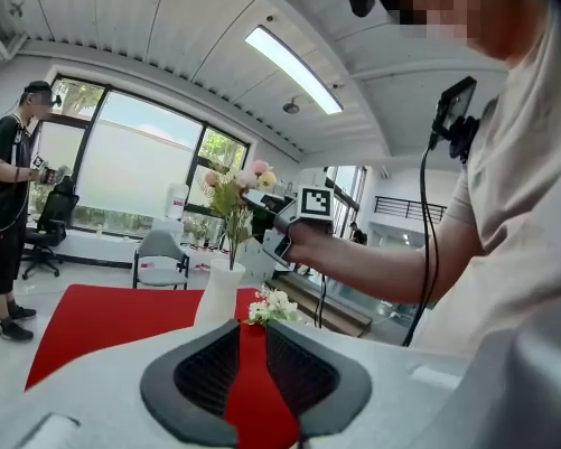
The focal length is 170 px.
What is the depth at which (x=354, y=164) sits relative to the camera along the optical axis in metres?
2.981

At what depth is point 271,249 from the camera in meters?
0.311

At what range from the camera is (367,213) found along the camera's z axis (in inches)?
188.14

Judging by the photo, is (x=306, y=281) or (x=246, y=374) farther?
(x=306, y=281)

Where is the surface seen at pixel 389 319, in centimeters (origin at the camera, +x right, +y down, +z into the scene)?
(183.3, 151.6, 234.5)

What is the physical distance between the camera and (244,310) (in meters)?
0.595

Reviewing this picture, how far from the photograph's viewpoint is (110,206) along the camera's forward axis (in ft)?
5.950

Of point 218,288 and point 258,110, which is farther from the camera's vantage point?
point 258,110

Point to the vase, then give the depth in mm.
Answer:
[218,293], 320 mm

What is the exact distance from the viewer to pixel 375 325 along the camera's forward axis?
220.1 cm

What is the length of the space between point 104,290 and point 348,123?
3143 millimetres

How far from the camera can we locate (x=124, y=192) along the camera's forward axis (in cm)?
194.7

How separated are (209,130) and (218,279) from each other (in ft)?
10.424

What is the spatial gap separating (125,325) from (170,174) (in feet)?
9.023

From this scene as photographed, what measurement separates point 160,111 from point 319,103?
2409 millimetres

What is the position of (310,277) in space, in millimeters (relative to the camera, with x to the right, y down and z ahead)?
(696, 1176, 3701)

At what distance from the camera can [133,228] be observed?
212.7 cm

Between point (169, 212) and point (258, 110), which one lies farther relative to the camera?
point (258, 110)
